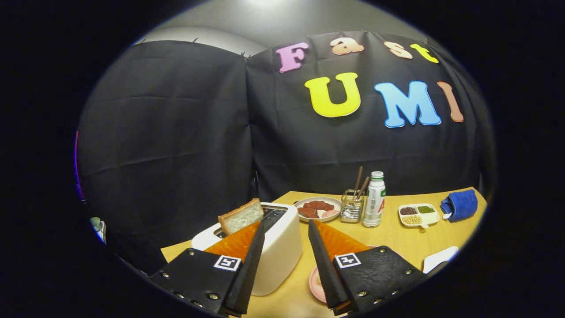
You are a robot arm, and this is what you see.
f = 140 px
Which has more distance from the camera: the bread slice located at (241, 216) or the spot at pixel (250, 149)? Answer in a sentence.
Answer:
I'd go with the spot at pixel (250, 149).
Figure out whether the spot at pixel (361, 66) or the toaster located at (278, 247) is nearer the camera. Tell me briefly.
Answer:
The toaster located at (278, 247), I think.
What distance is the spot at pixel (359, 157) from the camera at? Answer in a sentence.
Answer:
I'd estimate 670 millimetres.
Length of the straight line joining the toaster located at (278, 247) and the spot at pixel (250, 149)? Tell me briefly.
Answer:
~893 millimetres
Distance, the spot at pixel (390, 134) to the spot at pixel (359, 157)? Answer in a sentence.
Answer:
It comes to 221 millimetres.
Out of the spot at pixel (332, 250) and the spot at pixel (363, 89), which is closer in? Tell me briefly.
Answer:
The spot at pixel (332, 250).
